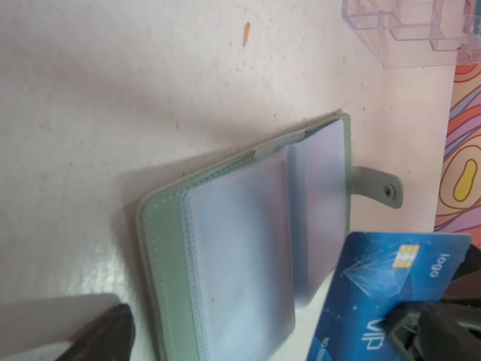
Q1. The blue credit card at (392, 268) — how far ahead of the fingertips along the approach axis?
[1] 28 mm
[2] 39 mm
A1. 1

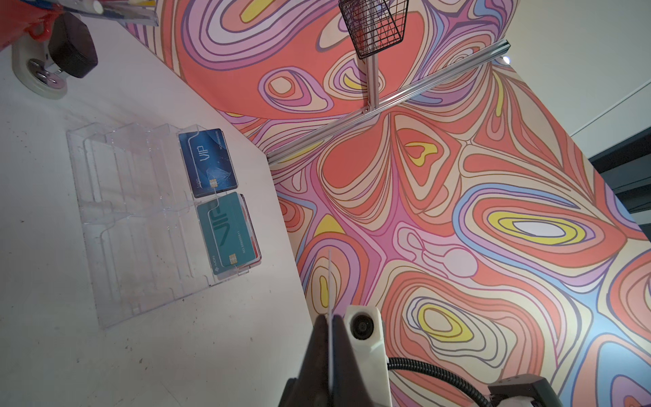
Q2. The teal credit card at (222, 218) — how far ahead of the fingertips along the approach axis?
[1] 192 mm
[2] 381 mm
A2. 1

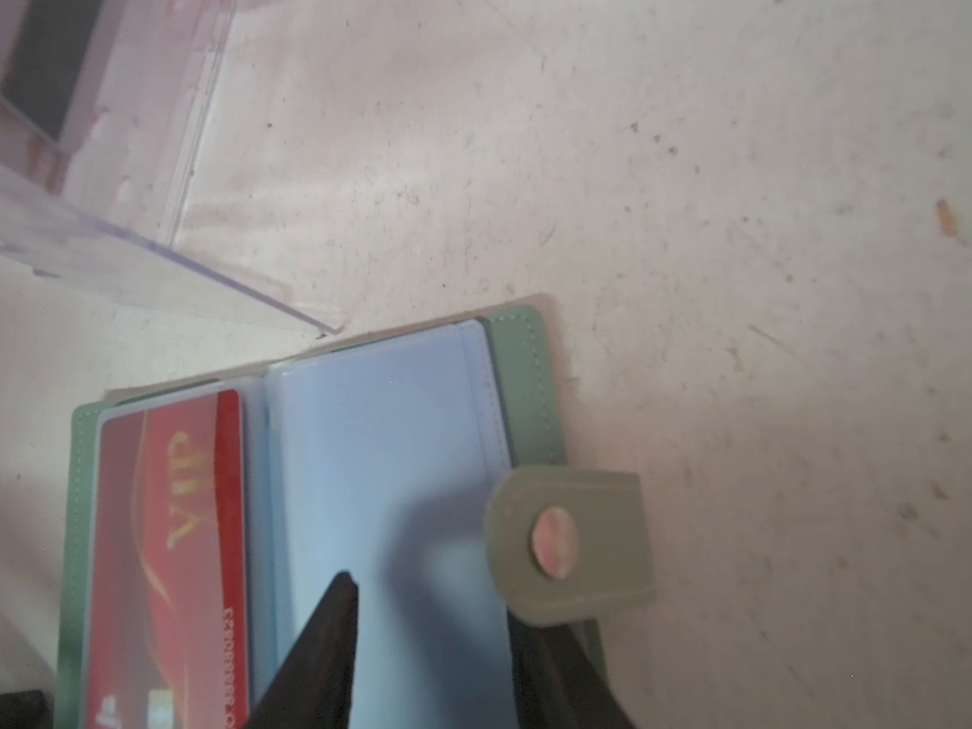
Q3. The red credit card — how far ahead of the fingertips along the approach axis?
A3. 19 mm

